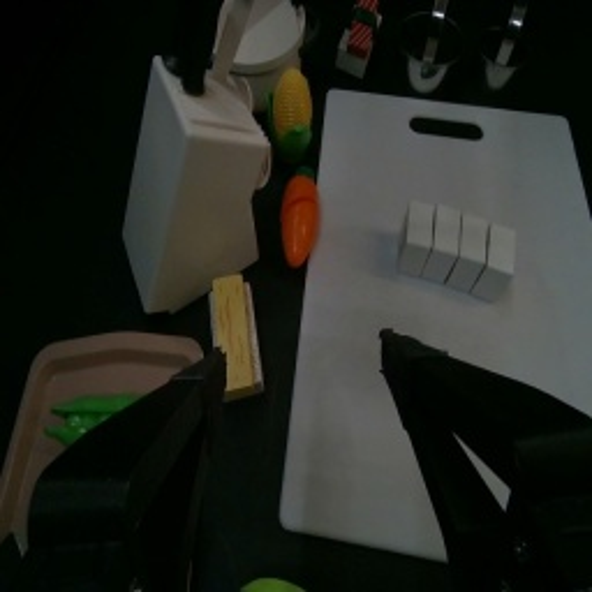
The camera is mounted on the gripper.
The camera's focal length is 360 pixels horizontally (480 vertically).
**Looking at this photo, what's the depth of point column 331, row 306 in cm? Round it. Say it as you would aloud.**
thirty-two centimetres

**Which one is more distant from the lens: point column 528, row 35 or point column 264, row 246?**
point column 528, row 35

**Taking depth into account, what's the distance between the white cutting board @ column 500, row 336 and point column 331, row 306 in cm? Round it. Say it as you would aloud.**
fifteen centimetres

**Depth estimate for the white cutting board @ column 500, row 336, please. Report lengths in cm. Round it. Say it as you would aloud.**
thirty-one centimetres

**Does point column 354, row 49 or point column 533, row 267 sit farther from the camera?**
point column 354, row 49

